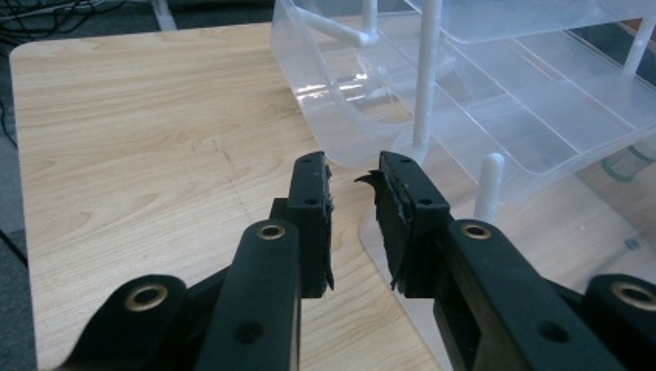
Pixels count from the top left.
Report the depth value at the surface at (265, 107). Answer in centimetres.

37.6 centimetres

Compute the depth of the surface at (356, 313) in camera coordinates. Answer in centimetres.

25.8 centimetres

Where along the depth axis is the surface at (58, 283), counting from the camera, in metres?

0.231 metres

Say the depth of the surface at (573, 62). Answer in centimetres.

31.5 centimetres

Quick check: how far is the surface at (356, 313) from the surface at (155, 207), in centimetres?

18.5 centimetres

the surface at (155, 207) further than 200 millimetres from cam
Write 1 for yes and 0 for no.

1

